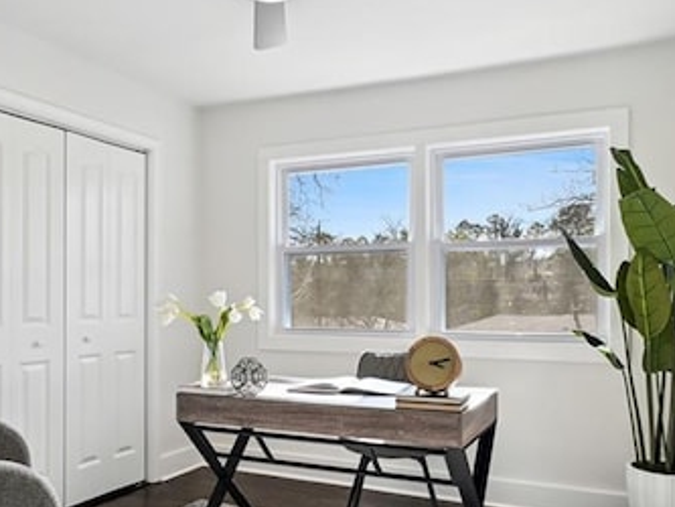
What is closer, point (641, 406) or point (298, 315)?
point (641, 406)

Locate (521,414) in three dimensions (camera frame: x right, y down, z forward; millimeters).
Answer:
(1064, 930, 3542)

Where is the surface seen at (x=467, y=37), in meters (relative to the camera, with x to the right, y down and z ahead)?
(0.68, -1.12, 3.35)

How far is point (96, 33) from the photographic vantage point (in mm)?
3430

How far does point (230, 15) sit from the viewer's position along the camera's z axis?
125 inches

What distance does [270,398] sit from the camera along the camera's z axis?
2.49 meters

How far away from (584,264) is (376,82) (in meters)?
1.79

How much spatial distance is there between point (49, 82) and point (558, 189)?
290cm

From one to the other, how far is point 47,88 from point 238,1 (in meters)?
1.27

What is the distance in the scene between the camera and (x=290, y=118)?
4.42m

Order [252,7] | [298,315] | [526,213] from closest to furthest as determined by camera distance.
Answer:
[252,7], [526,213], [298,315]

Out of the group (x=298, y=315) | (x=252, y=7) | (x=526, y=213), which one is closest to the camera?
(x=252, y=7)

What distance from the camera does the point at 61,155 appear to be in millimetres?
3669

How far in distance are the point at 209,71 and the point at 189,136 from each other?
766 mm

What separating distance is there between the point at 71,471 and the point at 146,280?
1.25 meters

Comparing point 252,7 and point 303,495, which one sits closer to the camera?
point 252,7

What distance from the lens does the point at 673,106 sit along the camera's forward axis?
3.32 m

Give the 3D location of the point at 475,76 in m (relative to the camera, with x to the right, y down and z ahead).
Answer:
(0.83, -1.05, 3.83)

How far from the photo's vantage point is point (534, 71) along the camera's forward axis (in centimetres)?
367

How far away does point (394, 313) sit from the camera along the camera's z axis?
13.3 feet

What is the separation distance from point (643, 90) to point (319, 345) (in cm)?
244

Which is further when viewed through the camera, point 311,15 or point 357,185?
point 357,185

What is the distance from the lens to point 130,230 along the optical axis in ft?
13.5
